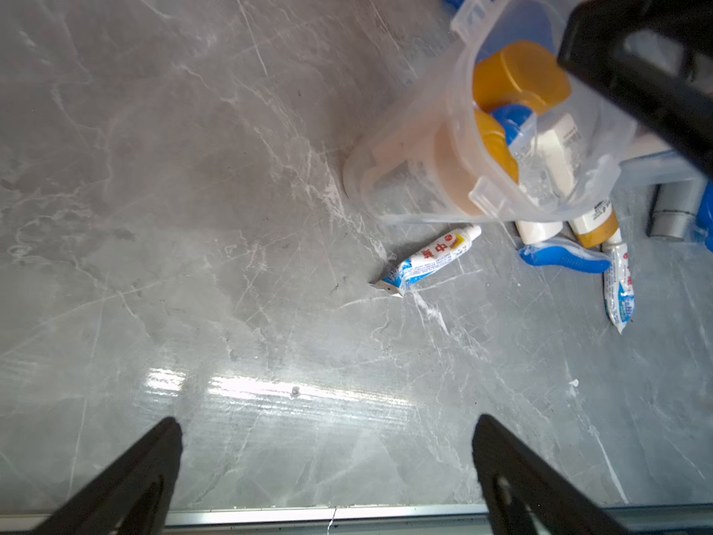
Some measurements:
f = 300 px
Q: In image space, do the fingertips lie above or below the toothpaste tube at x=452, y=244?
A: Below
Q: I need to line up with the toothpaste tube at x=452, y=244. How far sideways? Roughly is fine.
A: Right by 10 centimetres
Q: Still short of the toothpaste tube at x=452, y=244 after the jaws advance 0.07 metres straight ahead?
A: Yep
